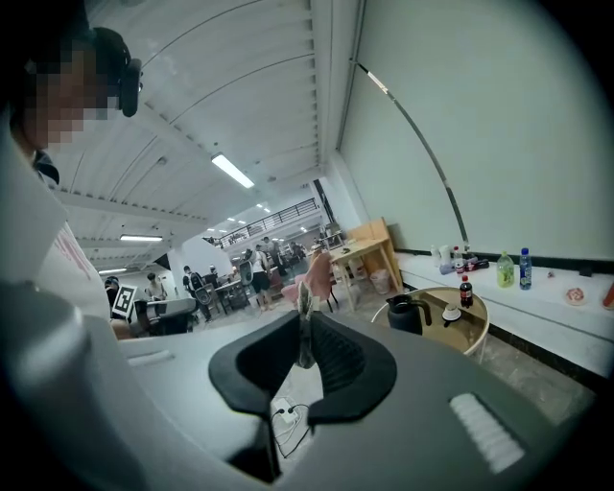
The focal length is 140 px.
Query: Find the distance between pixel (189,194) and the teapot at (410,314). Measure in m. Answer in a sentence.
Result: The Euclidean distance from pixel (189,194) to the teapot at (410,314) measures 3.77 m.
Query: Tell me which of pixel (284,161) and the teapot at (410,314) is more distant from the lens. Answer in a sentence.
Result: Depth comparison of pixel (284,161) and the teapot at (410,314): the farther is pixel (284,161).
Query: Tell me the depth offset from pixel (382,239) to pixel (348,206). Measure in m. Answer in a sentence.
Result: From the camera, pixel (348,206) is more distant than pixel (382,239) by 1.13 m.
Query: I'd like to know how much farther pixel (189,194) is than pixel (233,122) from where the camera is. Measure in m. Answer in a sentence.
Result: Pixel (189,194) is farther from the camera than pixel (233,122) by 0.97 m.
Query: Would you say pixel (408,184) is behind pixel (209,196), depth-wise, from the camera's view?
Result: Nope
Query: Based on this photo, what's the distance between pixel (408,184) and pixel (284,161) in m? Answer in a sentence.
Result: Measured in 3D, the distance from pixel (408,184) to pixel (284,161) is 2.61 m.
Query: How far is pixel (348,206) from pixel (233,122) in m? Answer in a sentence.
Result: A straight line from pixel (348,206) to pixel (233,122) would be 2.50 m long.
